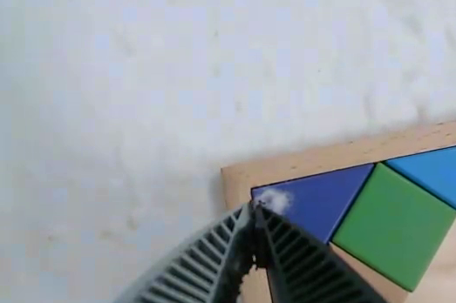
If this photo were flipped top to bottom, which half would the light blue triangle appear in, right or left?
right
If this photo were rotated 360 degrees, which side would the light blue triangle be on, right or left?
right
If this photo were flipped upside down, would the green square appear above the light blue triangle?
yes
